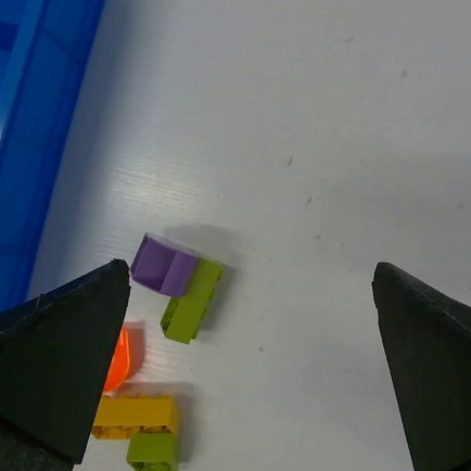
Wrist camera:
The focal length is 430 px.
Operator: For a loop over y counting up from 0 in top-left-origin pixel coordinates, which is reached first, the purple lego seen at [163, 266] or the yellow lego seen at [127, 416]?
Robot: the purple lego
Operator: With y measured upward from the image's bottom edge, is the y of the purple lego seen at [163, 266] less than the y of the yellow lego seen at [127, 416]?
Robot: no
